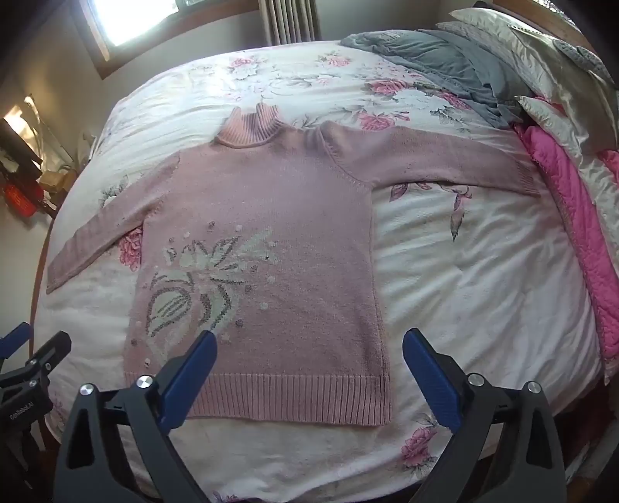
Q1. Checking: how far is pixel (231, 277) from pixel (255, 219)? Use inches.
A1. 4.3

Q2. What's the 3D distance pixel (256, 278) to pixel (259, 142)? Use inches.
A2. 11.9

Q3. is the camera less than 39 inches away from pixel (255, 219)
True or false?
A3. true

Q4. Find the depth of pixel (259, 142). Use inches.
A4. 18.1

